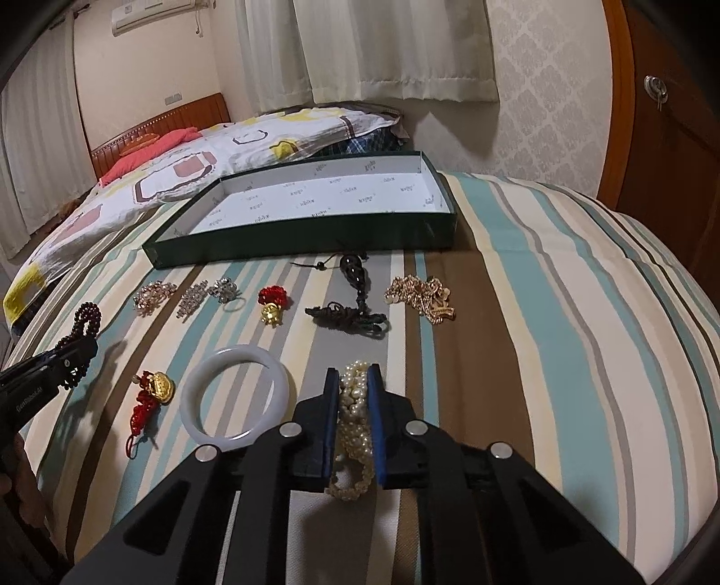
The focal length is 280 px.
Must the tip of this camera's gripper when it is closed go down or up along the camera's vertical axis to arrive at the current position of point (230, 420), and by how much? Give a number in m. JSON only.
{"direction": "down", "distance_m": 0.024}

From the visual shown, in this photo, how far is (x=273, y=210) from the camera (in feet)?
1.033

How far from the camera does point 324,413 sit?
0.084m

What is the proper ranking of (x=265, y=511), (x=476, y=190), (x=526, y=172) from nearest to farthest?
(x=265, y=511), (x=476, y=190), (x=526, y=172)

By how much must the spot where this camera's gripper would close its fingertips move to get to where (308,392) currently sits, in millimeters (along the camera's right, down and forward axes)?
(-24, 8, 12)

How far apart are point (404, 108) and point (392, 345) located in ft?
3.199

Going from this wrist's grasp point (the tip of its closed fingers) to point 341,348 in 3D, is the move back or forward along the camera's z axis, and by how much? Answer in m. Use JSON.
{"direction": "forward", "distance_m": 0.032}

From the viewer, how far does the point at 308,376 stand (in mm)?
149

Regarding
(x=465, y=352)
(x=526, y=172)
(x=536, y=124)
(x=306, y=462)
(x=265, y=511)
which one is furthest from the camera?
(x=526, y=172)

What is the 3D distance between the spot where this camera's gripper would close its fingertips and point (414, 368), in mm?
37

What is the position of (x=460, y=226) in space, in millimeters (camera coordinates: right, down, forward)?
(105, -80, 245)

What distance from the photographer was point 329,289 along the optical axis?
0.200m

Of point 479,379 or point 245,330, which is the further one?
point 245,330

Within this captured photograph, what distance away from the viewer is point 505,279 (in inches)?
7.38

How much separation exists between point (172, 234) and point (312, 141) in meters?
0.594

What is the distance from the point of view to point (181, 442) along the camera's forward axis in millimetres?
121

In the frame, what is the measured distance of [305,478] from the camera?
0.193ft

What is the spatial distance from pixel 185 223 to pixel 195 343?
0.226 meters

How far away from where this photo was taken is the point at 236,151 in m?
0.664

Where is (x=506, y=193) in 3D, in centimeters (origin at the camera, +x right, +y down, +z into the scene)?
(20.1, -14.9, 29.5)

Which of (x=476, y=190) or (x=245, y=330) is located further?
(x=476, y=190)

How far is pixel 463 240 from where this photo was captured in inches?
8.98

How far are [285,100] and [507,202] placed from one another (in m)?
1.258

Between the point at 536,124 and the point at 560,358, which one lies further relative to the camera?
the point at 536,124

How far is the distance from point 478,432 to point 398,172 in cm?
35.5

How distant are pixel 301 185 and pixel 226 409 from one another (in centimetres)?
33.1

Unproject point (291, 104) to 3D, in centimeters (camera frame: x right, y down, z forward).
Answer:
(-29.1, -99.6, 105.0)
